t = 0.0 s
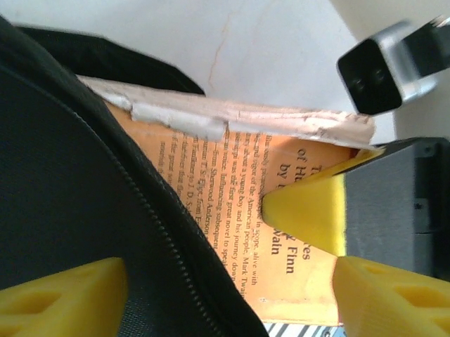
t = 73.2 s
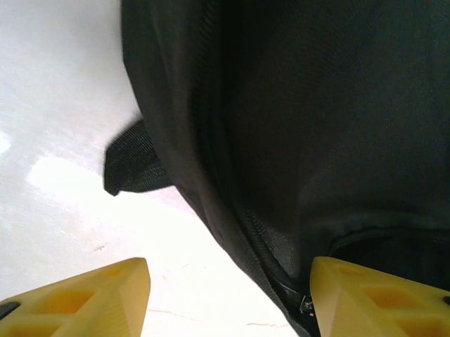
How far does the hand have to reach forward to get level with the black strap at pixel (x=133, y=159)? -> 94 mm in the pointing direction.
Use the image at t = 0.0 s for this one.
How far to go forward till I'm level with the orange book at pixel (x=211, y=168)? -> 51 mm more.
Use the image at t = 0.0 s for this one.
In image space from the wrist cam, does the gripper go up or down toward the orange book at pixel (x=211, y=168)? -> In the picture, up.
